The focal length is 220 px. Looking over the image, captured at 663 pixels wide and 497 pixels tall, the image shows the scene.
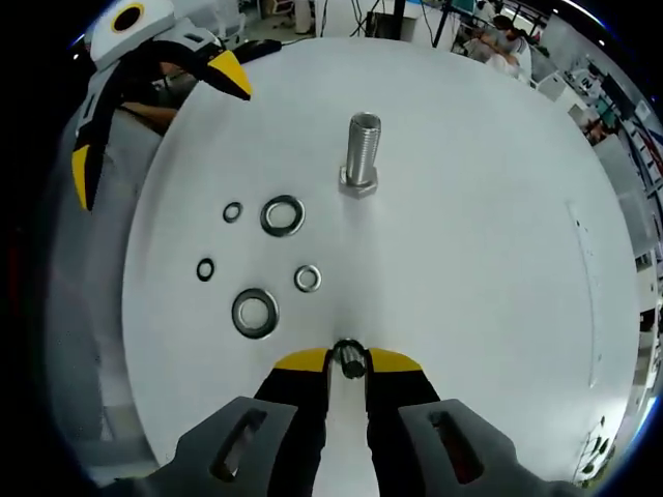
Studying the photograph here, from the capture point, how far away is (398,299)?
0.479 ft

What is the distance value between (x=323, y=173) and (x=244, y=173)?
72 millimetres

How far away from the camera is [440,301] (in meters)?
0.146

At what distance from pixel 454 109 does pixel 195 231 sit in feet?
1.093

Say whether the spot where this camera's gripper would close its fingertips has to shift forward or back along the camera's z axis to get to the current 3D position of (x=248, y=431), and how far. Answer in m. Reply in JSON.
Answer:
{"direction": "back", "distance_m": 0.083}

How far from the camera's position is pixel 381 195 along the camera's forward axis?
0.559ft

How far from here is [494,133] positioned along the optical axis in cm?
20.9

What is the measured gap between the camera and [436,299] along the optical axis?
0.479 feet

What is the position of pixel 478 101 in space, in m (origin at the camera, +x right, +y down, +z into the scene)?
(0.220, -0.240, 0.233)

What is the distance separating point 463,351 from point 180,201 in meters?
0.279

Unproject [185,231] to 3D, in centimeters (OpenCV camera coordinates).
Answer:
(-13.6, -2.0, 15.9)

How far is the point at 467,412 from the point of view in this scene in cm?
4.6

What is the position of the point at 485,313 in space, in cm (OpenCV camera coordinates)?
(11.6, 4.7, 14.2)

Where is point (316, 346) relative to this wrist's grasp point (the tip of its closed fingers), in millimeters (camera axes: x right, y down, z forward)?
(-19, 0, 10)

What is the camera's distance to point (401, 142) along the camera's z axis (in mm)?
190

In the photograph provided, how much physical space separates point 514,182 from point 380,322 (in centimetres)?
22.0

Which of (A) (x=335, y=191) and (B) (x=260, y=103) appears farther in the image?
(B) (x=260, y=103)

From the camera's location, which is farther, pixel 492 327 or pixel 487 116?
pixel 487 116

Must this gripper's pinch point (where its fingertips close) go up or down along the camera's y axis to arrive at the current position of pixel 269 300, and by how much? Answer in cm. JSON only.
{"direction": "up", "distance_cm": 2.9}

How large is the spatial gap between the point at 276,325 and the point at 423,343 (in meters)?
0.102

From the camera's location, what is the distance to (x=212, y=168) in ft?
0.589

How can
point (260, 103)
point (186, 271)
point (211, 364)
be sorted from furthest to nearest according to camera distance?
point (260, 103)
point (186, 271)
point (211, 364)

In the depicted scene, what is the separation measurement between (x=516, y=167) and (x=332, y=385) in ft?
1.006

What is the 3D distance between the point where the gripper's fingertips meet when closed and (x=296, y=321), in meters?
0.039

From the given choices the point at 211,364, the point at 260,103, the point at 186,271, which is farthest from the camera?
the point at 260,103

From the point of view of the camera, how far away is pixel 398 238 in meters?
0.159

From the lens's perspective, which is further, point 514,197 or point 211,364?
point 514,197
